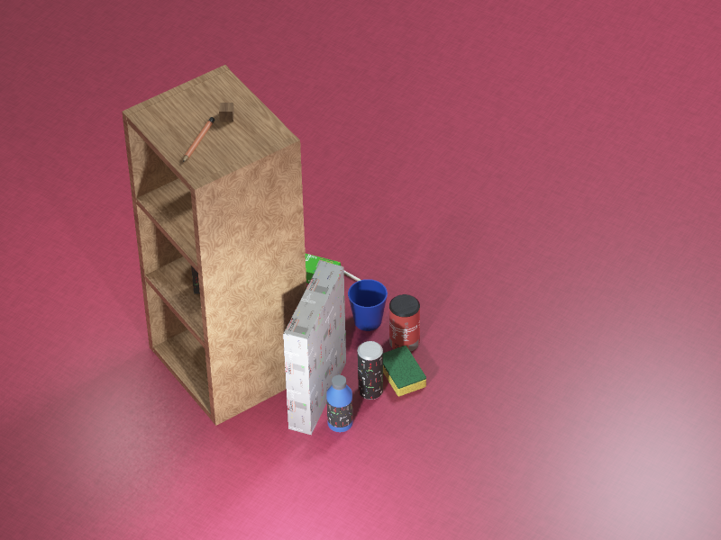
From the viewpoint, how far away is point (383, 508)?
4.809 m

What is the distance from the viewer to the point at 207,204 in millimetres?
4517

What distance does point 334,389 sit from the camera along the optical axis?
4876mm

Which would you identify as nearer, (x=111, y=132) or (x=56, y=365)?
(x=56, y=365)

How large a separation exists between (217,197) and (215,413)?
0.609 m

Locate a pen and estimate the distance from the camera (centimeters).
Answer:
[198,139], 455.2 centimeters

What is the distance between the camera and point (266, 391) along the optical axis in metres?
4.999

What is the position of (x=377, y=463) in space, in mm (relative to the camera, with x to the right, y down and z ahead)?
(35, 402, 4890)

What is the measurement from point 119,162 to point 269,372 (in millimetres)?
824

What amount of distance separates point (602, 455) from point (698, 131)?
3.374ft

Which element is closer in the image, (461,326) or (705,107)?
(461,326)

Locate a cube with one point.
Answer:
(226, 112)

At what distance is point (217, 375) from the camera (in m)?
4.865

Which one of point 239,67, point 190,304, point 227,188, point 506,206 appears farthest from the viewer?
point 239,67

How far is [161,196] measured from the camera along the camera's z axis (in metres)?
4.780

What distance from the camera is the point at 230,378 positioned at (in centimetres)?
489.6

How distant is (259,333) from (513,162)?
0.944 m

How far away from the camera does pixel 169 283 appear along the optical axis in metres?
4.921

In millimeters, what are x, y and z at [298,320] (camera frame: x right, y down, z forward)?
(-125, 103, 4766)
